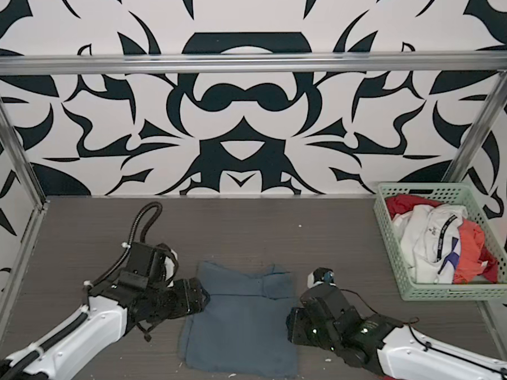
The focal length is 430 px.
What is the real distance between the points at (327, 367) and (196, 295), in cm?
33.9
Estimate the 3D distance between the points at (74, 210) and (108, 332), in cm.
71.8
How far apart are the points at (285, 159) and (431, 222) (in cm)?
41.1
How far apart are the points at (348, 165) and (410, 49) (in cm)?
33.6
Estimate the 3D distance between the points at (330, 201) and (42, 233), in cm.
83.2
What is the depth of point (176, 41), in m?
0.938
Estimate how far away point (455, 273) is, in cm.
99.7
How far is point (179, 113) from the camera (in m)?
1.077
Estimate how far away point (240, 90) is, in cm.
103.0
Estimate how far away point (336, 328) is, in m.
0.663
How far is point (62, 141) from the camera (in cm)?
113.0
